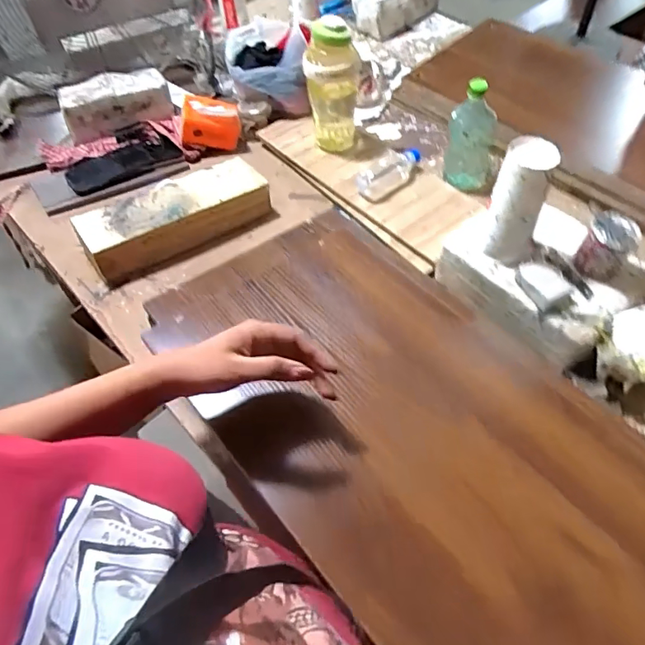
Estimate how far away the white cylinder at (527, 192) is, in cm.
74.8
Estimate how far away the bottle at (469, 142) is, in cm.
94.2
